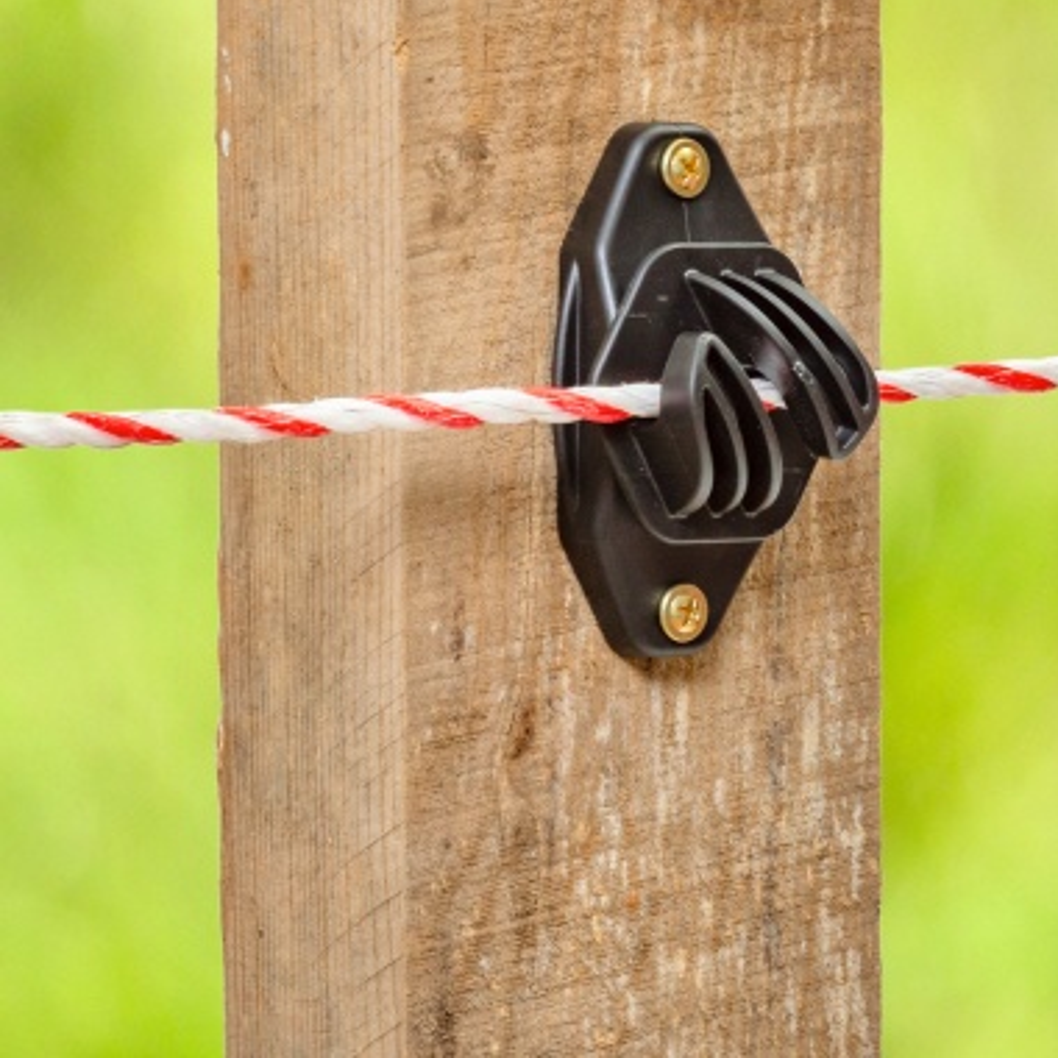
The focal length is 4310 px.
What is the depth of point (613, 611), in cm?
69.7
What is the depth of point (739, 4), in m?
0.712
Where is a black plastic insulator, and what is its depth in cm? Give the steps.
Location: (705, 374)
Opposite edges: (683, 652), (694, 129)
Apparent span = √((694 - 683)² + (652 - 129)²) = 523 px
Actual span ≈ 8.4 cm
Depth = focal length · actual span / apparent span = 4310 · 8.4 / 523 = 69.2 cm
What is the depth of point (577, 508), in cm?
69.1
